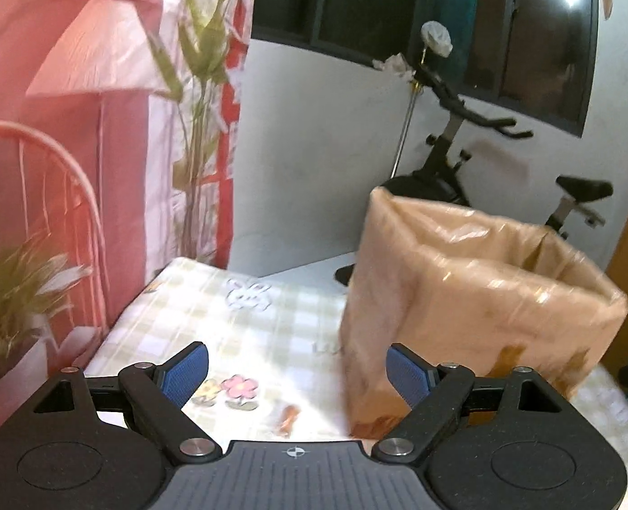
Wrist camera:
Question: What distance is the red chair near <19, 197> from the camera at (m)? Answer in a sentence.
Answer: The red chair near <19, 197> appears at a camera distance of 0.228 metres.

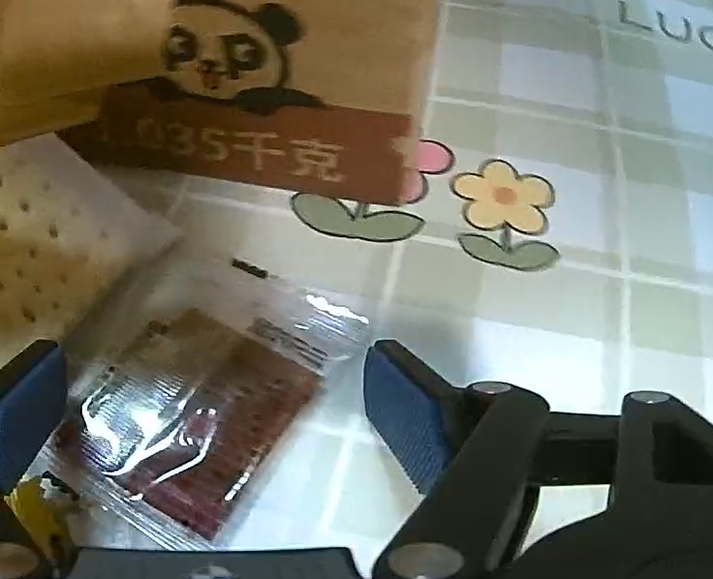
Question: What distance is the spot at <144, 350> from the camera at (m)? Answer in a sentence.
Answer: The spot at <144, 350> appears at a camera distance of 0.174 metres.

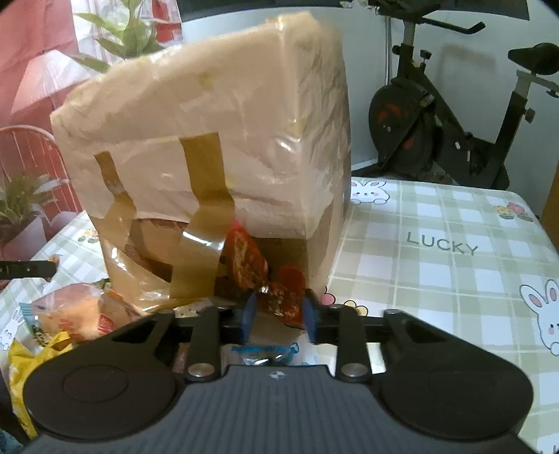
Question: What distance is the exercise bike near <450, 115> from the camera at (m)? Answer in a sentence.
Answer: The exercise bike near <450, 115> appears at a camera distance of 0.821 metres.

